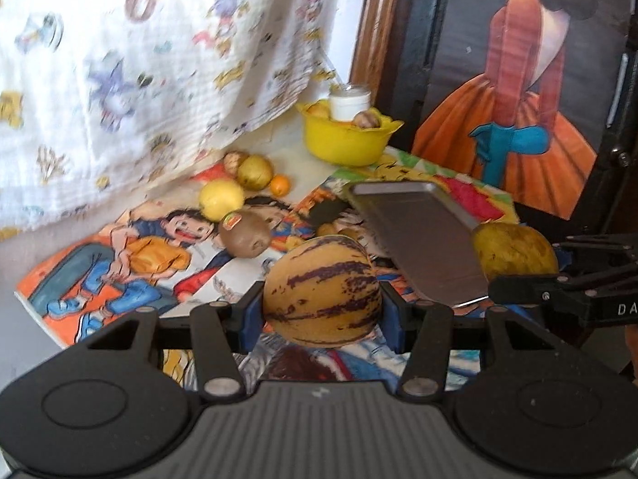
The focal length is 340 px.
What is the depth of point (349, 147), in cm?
63.0
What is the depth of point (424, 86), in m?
0.920
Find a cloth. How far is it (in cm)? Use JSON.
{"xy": [132, 31], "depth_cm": 24.4}
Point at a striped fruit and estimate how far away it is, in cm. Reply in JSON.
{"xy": [322, 299], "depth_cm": 11.9}
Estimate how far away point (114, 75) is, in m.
0.247
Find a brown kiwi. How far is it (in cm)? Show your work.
Location: (246, 236)
Endpoints: (234, 211), (256, 256)
Span in the image = sqrt((256 - 234)^2 + (256 - 211)^2) = 50 px
True span ≈ 5.4 cm
Depth = focal length * true span / span in the image = 340 * 5.4 / 50 = 36.7 cm
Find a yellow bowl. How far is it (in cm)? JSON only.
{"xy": [340, 144], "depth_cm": 62.5}
